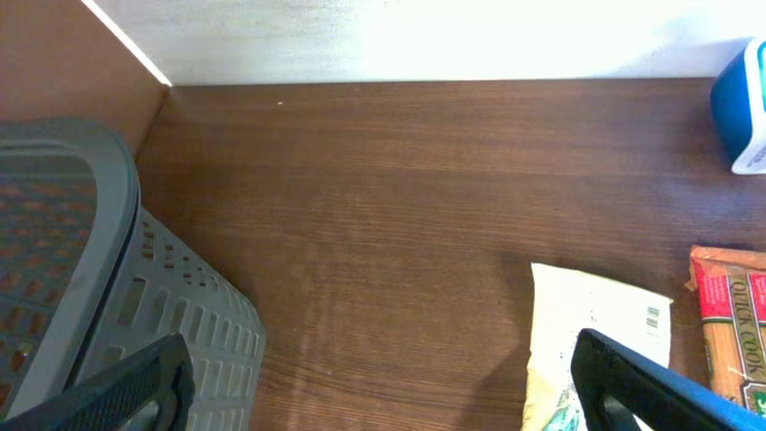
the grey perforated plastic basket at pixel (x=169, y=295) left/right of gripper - left
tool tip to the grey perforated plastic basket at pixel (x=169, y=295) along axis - 12.9cm
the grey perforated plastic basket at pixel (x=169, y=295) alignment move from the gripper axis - 13.8cm to the left; 8.2cm down
